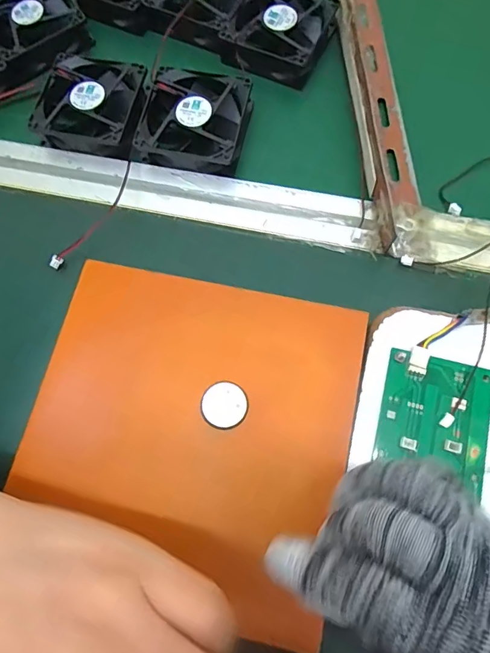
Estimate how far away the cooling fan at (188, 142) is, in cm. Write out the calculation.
Edge pixels: (141, 112), (247, 129)
Actual span ≈ 8.6 cm
Apparent span = √((247 − 141)² + (129 − 112)²) = 107 px
Focal length ≈ 440 px
Depth = focal length × actual span ÷ apparent span = 440 × 8.6 ÷ 107 = 35.4 cm
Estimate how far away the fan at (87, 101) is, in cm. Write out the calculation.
Edge pixels: (38, 98), (140, 115)
Actual span ≈ 8.7 cm
Apparent span = √((140 − 38)² + (115 − 98)²) = 103 px
Depth = focal length × actual span ÷ apparent span = 440 × 8.7 ÷ 103 = 37.2 cm
